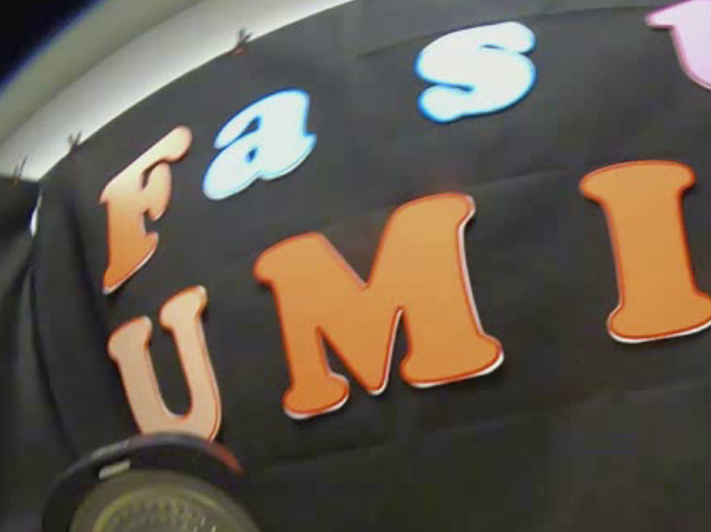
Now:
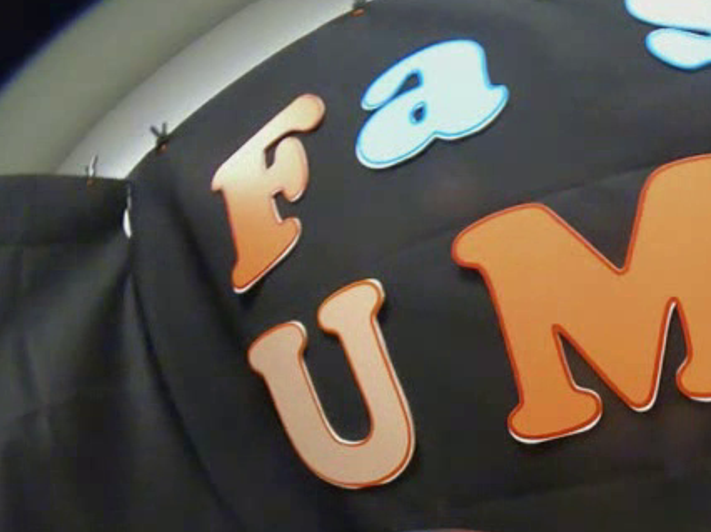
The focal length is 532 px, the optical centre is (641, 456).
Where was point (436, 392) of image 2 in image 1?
[237, 377]
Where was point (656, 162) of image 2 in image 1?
[403, 200]
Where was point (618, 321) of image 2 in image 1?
[361, 324]
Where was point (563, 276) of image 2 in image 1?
[326, 289]
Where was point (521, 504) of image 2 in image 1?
[293, 468]
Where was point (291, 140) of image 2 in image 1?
[162, 167]
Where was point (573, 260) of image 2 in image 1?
[334, 277]
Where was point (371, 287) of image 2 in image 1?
[198, 293]
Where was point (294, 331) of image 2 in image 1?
[143, 325]
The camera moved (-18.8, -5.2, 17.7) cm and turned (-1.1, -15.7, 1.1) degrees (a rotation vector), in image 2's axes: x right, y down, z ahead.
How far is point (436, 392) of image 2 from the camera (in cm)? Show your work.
Same point in image 1: (237, 377)
Lens distortion: too large to triangulate
Depth ≈ 65.8 cm
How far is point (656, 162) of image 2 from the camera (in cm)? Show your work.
Same point in image 1: (403, 200)
Lens distortion: too large to triangulate
Depth ≈ 52.8 cm
